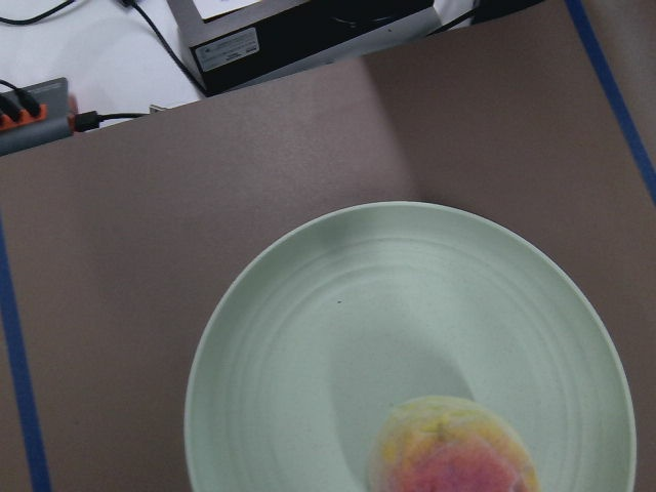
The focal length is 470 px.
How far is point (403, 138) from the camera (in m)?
0.31
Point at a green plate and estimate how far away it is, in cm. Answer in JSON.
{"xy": [337, 337], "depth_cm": 27.3}
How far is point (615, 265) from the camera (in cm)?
29.1
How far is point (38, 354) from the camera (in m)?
0.27
